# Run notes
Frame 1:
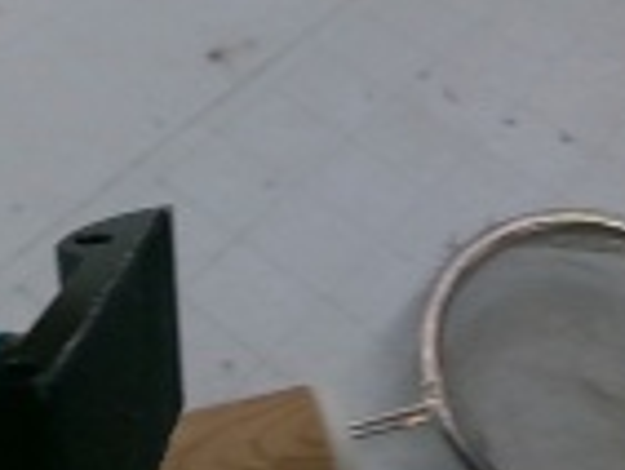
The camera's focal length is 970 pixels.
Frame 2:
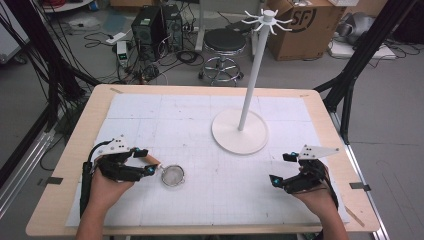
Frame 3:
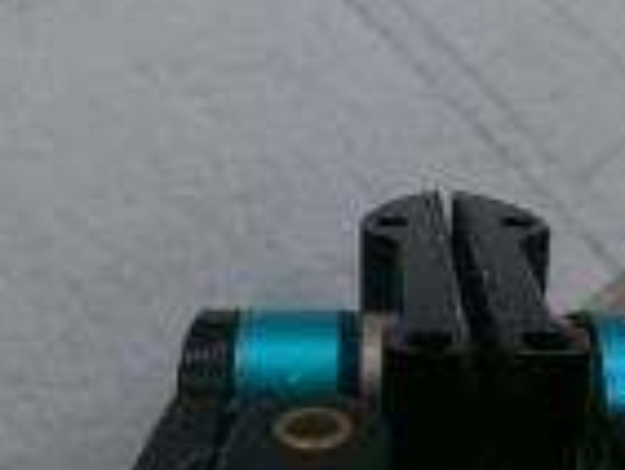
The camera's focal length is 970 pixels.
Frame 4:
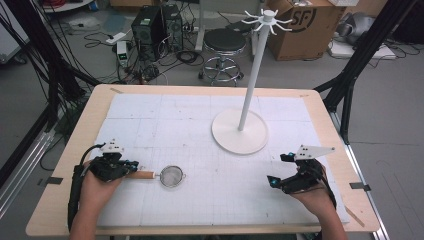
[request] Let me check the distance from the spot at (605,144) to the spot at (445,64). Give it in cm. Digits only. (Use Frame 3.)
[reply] 2.7
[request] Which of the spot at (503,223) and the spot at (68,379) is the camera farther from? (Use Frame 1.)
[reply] spot at (503,223)
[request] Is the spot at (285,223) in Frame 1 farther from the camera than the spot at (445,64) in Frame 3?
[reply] yes
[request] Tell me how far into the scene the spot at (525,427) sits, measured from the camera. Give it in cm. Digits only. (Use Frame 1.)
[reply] 18.7
